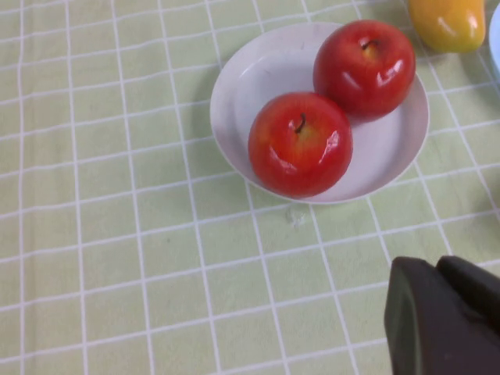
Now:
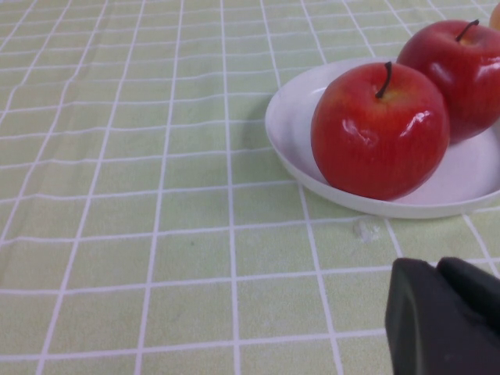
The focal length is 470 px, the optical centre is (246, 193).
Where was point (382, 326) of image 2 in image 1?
[305, 295]
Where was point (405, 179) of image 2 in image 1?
[319, 187]
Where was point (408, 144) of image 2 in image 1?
[319, 170]
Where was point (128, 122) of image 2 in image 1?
[88, 113]
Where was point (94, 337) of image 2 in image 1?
[114, 325]
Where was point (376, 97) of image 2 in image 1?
[295, 132]
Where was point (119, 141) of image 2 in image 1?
[86, 138]
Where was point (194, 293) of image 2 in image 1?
[177, 283]
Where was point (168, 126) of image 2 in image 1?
[125, 115]
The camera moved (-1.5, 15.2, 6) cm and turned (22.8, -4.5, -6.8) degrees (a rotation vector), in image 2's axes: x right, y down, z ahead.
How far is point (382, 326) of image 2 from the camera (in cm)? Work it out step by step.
Same point in image 1: (305, 295)
Lens distortion: small
With the camera's turn undone = (305, 295) rotated by (-22.8, 4.5, 6.8) degrees = (331, 536)
Shift in y = 536 - 326 = 210 px
Pixels from centre = 536 - 193 = 343 px
Depth = (focal length * move down - pixels from centre * move ahead) / shift = (470 * 15.2 - 343 * 6) / 210 = (7144 - 2058) / 210 = 5086 / 210 = 24.2 cm
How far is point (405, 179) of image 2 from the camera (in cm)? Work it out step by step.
Same point in image 1: (319, 187)
Lens distortion: small
With the camera's turn undone = (319, 187) rotated by (-22.8, 4.5, 6.8) degrees = (354, 397)
Shift in y = 397 - 179 = 218 px
Pixels from centre = 397 - 193 = 204 px
Depth = (focal length * move down - pixels from centre * move ahead) / shift = (470 * 15.2 - 204 * 6) / 218 = (7144 - 1224) / 218 = 5920 / 218 = 27.2 cm
